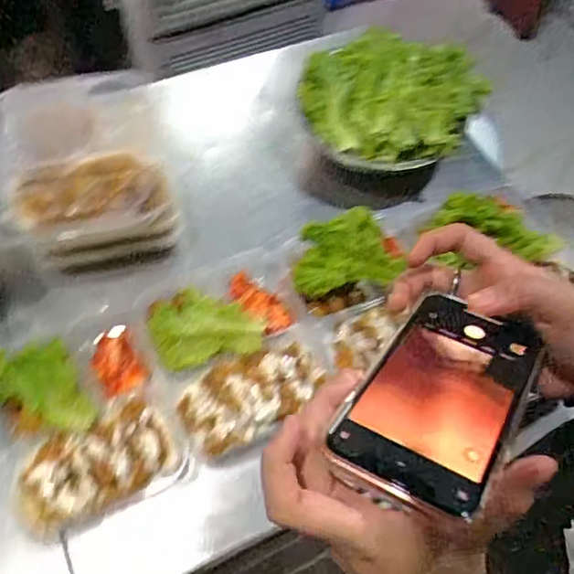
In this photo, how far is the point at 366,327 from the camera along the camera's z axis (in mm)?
670

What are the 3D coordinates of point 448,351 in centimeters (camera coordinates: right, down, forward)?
(8.9, 3.6, 32.0)

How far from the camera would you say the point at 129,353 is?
0.663 meters

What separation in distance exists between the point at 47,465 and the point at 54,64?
1165 millimetres

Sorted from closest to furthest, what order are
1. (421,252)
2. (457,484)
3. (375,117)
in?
(457,484) → (421,252) → (375,117)

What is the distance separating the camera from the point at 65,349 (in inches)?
25.33

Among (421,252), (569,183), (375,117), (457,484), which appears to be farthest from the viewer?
(569,183)

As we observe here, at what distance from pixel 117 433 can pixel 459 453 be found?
0.415 meters

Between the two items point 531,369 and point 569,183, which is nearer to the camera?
point 531,369

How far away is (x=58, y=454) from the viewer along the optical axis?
0.577 metres

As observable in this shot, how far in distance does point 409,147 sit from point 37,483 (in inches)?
23.10

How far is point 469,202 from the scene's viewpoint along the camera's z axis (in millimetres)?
727

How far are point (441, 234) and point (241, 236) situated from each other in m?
0.473

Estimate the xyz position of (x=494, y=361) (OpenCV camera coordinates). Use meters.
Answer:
(0.113, 0.041, 0.315)

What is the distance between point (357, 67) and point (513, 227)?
0.302 m

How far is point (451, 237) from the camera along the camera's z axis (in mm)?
349

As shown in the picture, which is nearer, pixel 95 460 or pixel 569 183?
pixel 95 460

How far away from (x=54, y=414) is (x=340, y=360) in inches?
12.06

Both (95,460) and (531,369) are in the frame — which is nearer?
(531,369)

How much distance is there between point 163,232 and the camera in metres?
0.699

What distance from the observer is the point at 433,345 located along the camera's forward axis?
1.055 ft

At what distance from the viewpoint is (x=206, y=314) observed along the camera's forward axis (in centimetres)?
65.9

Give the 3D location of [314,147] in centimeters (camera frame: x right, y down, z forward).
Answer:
(3.7, -18.7, 77.4)
